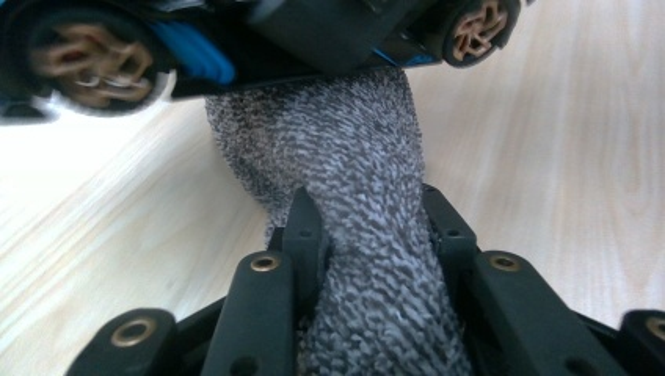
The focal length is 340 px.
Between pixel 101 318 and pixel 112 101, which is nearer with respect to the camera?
pixel 112 101

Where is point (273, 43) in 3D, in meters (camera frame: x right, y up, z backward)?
(-0.012, 0.031, -0.071)

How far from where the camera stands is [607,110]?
7.81 inches

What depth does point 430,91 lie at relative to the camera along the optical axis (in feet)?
0.623

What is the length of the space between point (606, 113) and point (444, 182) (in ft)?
0.397

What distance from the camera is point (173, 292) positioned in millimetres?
122

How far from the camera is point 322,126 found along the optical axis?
0.273ft

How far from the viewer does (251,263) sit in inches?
2.72

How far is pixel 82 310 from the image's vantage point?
0.379 feet

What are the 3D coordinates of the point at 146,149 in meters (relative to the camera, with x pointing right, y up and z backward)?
(-0.083, 0.017, -0.151)

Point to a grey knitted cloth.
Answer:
[345, 204]

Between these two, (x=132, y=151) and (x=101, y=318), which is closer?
(x=101, y=318)

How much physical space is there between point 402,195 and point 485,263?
2.2cm

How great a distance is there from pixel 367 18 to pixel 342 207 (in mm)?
39

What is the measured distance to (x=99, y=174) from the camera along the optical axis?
142 mm

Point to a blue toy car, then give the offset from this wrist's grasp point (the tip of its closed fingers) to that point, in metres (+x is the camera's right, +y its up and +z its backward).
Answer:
[236, 47], offset (-0.030, 0.037, 0.043)

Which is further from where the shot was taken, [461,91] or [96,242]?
[461,91]

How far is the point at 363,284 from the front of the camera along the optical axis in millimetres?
60

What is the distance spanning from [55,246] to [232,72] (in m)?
0.107
